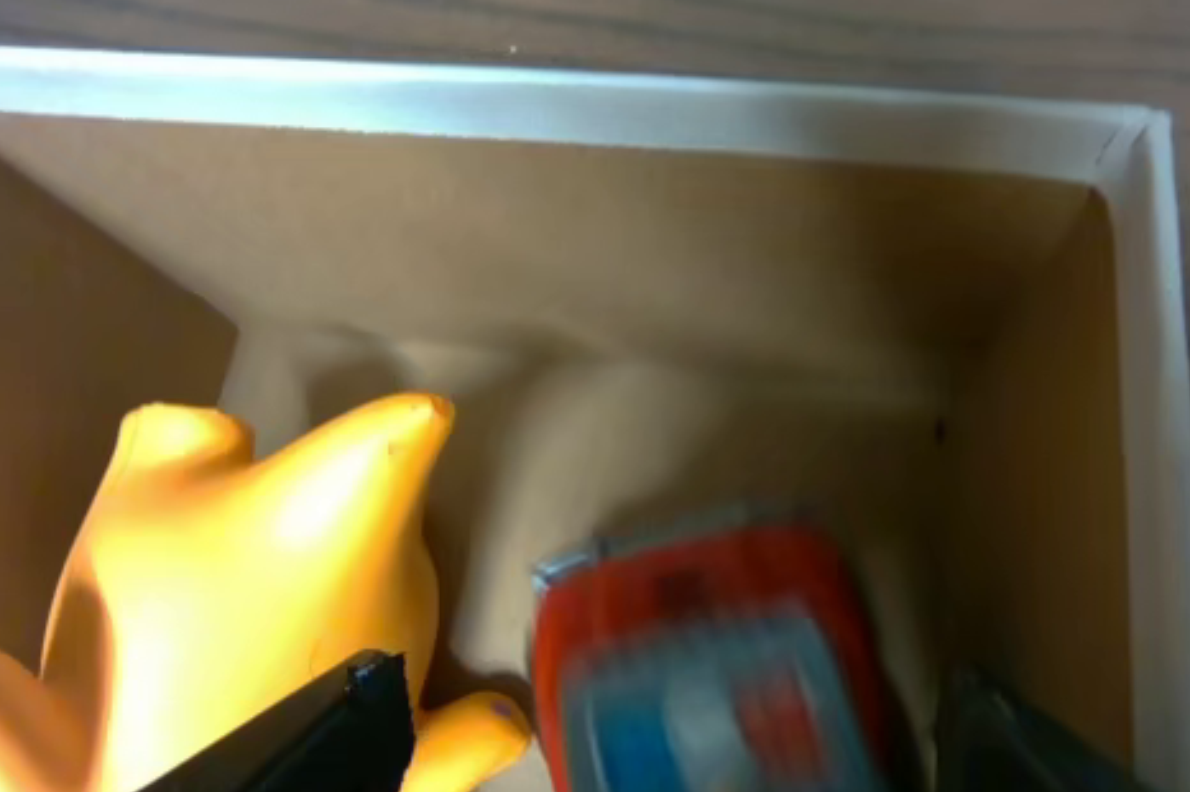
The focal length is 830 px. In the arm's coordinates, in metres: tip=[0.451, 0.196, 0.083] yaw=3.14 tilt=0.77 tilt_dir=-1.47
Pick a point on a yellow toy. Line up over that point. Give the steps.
Yellow toy: at (251, 568)
Spot straight below the gripper: (677, 723)
Offset right in the image ≈ -0.069 m
Offset up in the image ≈ 0.022 m
Image right, in the arm's axes = (cos(yaw), sin(yaw)) = (cos(3.14), sin(3.14)) = (-1.000, 0.002)
Image up, in the arm's axes = (-sin(yaw), cos(yaw)) = (-0.002, -1.000)
Move = offset right × image right + offset up × image up = -0.069 × (-1.000, 0.002) + 0.022 × (-0.002, -1.000) = (0.069, -0.022) m
Target = tip + move = (0.451, 0.196) + (0.069, -0.022) = (0.520, 0.174) m
Distance to move = √(0.069² + (-0.022)²) = 0.072 m
Lined up before the move (within 0.02 m)? 0.072 ≥ 0.02, so no
